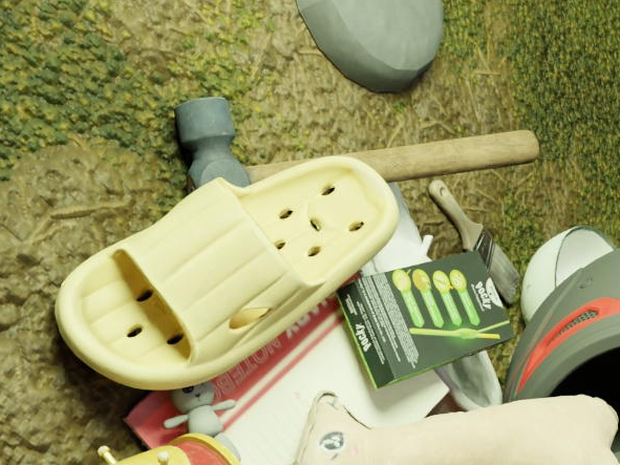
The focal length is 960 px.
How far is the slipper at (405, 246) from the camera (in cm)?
83.6
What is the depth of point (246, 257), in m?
0.605
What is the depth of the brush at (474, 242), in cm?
94.8
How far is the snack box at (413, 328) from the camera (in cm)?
76.0
